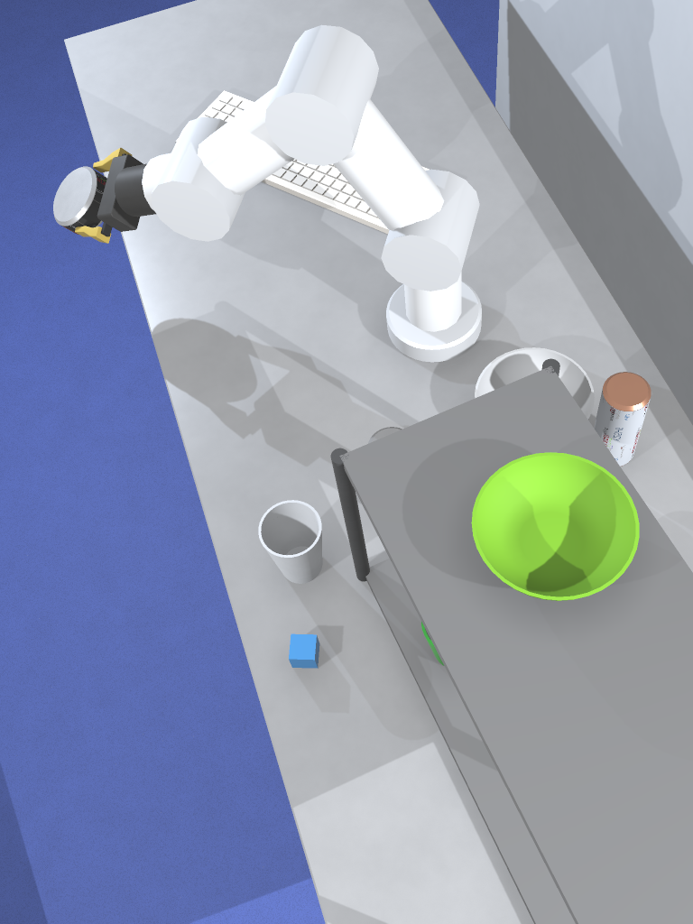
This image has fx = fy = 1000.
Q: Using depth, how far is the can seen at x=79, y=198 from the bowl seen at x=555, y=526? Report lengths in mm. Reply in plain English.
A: Straight-line distance, the can seen at x=79, y=198 to the bowl seen at x=555, y=526: 785 mm.
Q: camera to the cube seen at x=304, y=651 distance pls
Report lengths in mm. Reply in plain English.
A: The cube seen at x=304, y=651 lies at roughly 1114 mm from the camera.
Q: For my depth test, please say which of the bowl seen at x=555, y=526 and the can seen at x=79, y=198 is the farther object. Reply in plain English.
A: Of the pair the bowl seen at x=555, y=526 and the can seen at x=79, y=198, the one farther out is the can.
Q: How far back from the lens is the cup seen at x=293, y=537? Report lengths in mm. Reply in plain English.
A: In camera coordinates, the cup seen at x=293, y=537 has a depth of 1190 mm.
